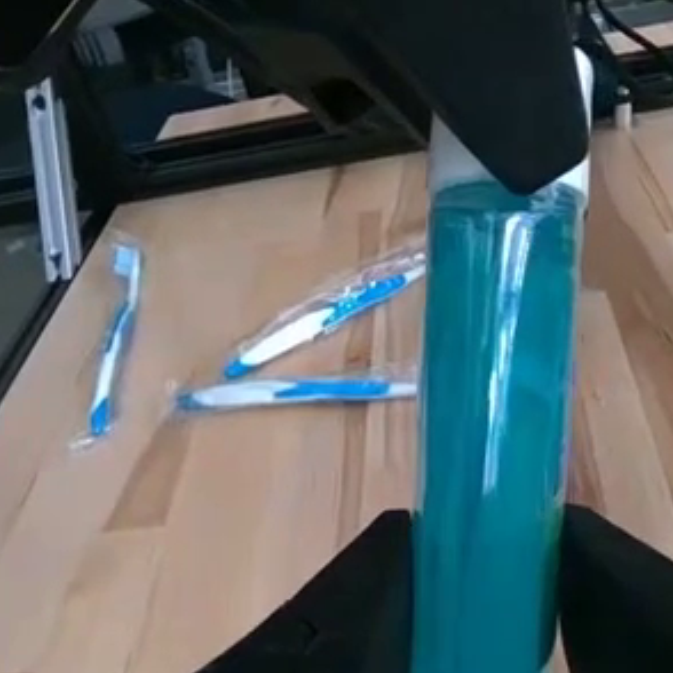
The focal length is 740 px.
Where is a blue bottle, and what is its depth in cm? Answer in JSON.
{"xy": [502, 234], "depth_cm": 9.1}
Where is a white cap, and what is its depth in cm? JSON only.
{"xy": [456, 168], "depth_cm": 9.4}
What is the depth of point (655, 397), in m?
0.346
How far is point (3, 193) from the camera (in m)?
0.635
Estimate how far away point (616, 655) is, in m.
0.079
